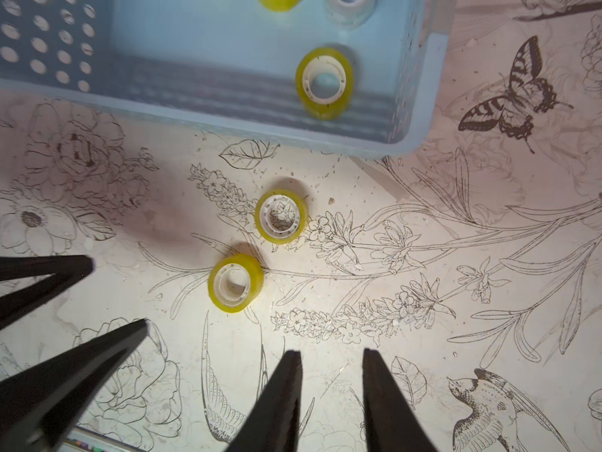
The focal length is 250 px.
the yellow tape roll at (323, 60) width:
1.9 inches
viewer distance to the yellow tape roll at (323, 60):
8.2 inches
